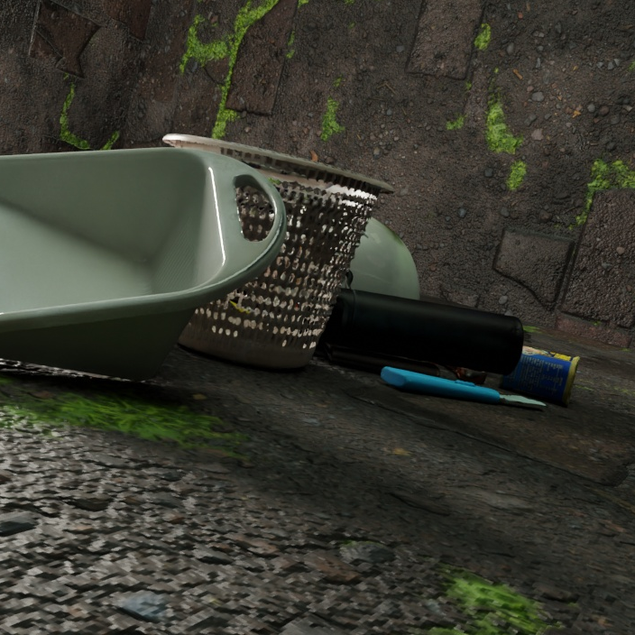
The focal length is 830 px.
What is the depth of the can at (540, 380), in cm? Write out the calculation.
Edge pixels: (502, 377), (570, 394)
Actual size across the line of sight: about 8.8 cm
Size in the image = sqrt((570 - 502)^2 + (394 - 377)^2) = 70 px
Depth = focal length * actual size / size in the image = 830 * 8.8 / 70 = 104.3 cm
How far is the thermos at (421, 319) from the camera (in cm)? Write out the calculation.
Edge pixels: (331, 311), (524, 339)
Actual size across the line of sight: about 21.7 cm
Size in the image = sqrt((524 - 331)^2 + (339 - 311)^2) = 195 px
Depth = focal length * actual size / size in the image = 830 * 21.7 / 195 = 92.4 cm
